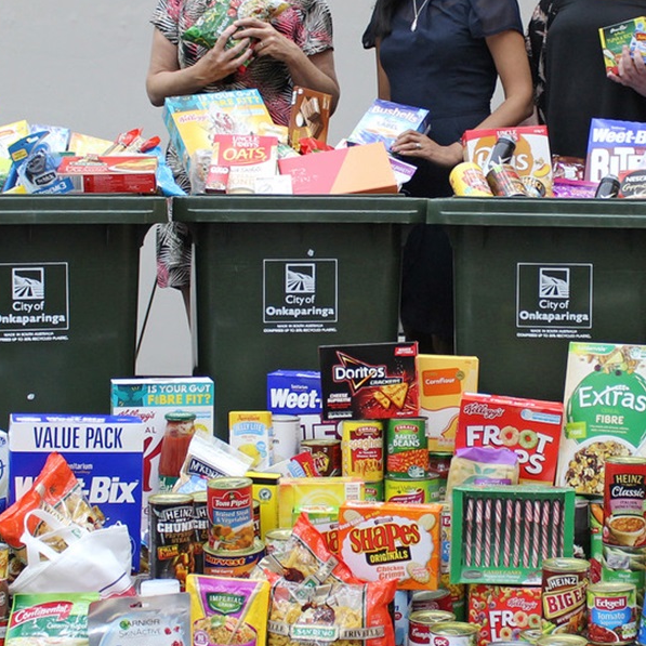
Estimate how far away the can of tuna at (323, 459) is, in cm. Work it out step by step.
Edge pixels: (300, 451), (341, 451)
Actual span: about 8.7 cm
Span in pixels = 341 - 300 = 41 px
Focal length: about 1300 px
Distance from the camera = focal length * actual span / span in pixels = 1300 * 8.7 / 41 = 275.9 cm
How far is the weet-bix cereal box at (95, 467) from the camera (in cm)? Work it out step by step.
Edge pixels: (131, 416), (132, 572)
Actual span: about 31.3 cm
Span in pixels = sqrt((132 - 131)^2 + (572 - 416)^2) = 156 px
Distance from the camera = focal length * actual span / span in pixels = 1300 * 31.3 / 156 = 260.8 cm
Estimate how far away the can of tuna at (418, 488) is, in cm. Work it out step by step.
Edge pixels: (384, 489), (444, 488)
Actual span: about 12.6 cm
Span in pixels = sqrt((444 - 384)^2 + (489 - 488)^2) = 60 px
Distance from the camera = focal length * actual span / span in pixels = 1300 * 12.6 / 60 = 273.0 cm
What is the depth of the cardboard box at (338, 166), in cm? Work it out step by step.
Edge pixels: (280, 173), (392, 168)
Actual span: about 28.0 cm
Span in pixels = sqrt((392 - 280)^2 + (173 - 168)^2) = 112 px
Distance from the camera = focal length * actual span / span in pixels = 1300 * 28.0 / 112 = 325.0 cm
